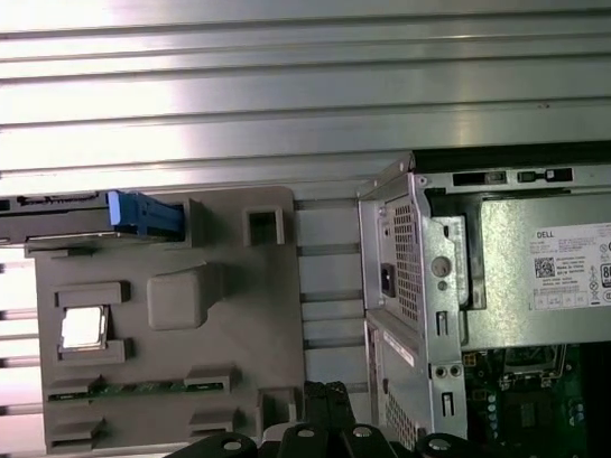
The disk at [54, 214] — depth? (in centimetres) 22.1 cm
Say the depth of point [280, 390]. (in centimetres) 36.5 cm
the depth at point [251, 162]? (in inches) 15.0 in
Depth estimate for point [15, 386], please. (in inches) 14.5 in
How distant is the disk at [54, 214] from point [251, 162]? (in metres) 0.185 m
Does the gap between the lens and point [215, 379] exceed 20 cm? yep
